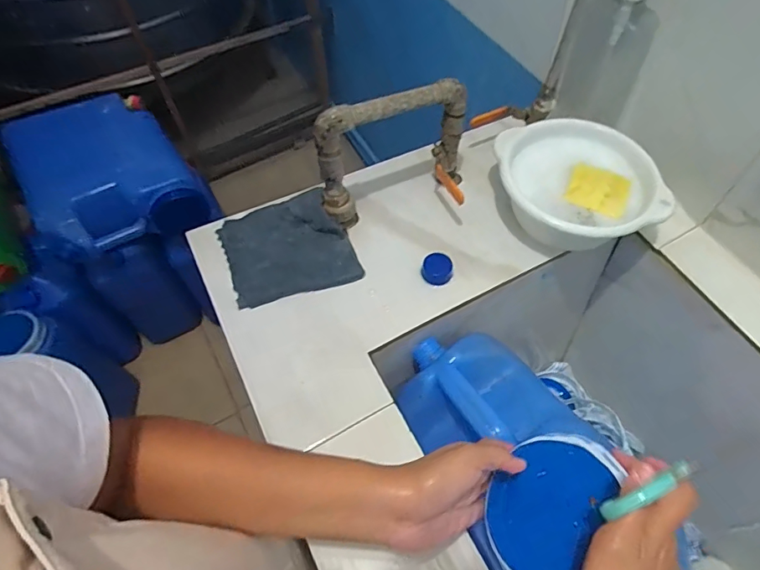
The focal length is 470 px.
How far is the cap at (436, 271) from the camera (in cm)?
58.6
